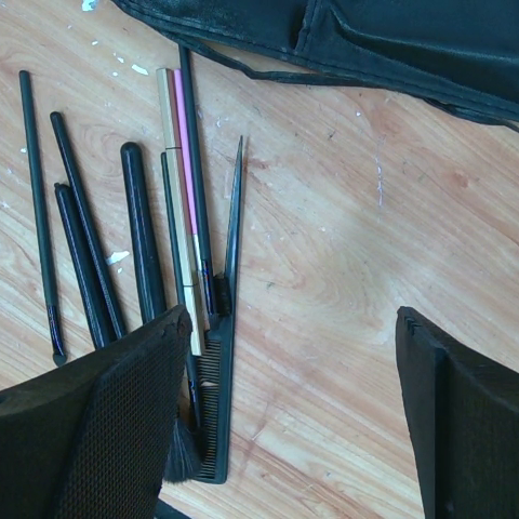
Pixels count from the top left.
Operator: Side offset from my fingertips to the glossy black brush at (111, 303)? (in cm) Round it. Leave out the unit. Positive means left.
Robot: 11
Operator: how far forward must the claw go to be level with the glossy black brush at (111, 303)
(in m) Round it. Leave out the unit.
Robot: 0.07
